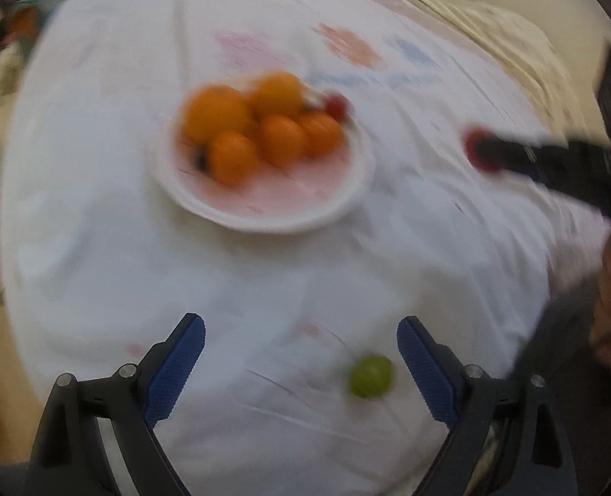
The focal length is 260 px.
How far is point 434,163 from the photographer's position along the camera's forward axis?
26.5cm

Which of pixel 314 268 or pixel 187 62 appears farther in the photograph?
pixel 187 62

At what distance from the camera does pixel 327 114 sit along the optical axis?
22.7 centimetres

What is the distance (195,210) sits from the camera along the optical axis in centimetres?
16.6

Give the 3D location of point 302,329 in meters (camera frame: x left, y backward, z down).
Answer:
(0.002, -0.173, 0.057)

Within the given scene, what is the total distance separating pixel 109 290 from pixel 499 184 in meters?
0.459

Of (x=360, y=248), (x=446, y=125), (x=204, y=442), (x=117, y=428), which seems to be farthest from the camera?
(x=446, y=125)

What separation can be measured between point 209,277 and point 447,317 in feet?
0.632

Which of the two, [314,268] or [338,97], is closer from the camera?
[314,268]

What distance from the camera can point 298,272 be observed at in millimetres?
192

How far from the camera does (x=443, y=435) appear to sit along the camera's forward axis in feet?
0.503

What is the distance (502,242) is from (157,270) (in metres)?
0.342

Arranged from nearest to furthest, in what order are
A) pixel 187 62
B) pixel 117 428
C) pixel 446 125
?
pixel 117 428, pixel 187 62, pixel 446 125

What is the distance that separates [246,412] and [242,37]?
0.462m

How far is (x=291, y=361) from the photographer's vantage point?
0.527 feet

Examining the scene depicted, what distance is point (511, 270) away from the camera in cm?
22.6

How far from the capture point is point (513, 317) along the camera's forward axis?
21.1 centimetres

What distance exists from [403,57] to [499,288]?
1.339 feet

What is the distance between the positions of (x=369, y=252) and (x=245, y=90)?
210 millimetres

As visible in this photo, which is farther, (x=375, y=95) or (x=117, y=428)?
(x=375, y=95)

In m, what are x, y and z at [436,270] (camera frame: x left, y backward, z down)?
(-0.114, -0.203, 0.020)

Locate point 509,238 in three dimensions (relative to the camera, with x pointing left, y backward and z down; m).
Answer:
(-0.245, -0.237, -0.012)

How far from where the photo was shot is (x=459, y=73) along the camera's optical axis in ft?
1.205
